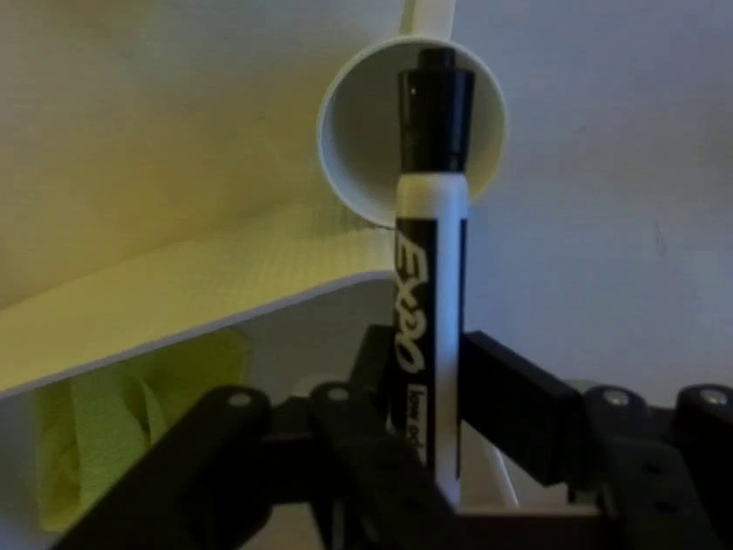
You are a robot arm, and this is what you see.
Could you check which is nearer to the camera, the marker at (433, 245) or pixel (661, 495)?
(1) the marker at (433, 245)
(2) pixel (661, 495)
(2) pixel (661, 495)
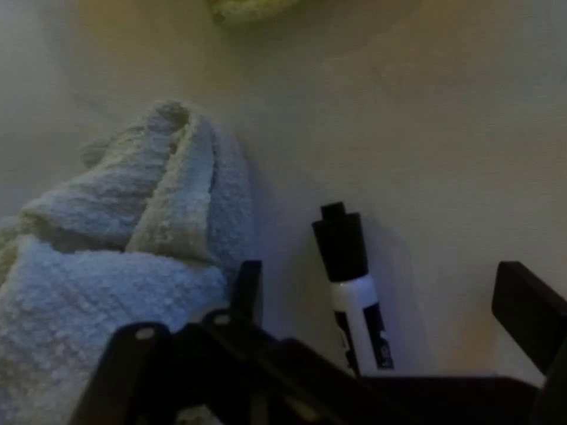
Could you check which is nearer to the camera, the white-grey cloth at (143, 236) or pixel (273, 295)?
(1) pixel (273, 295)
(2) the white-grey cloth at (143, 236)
(2) the white-grey cloth at (143, 236)
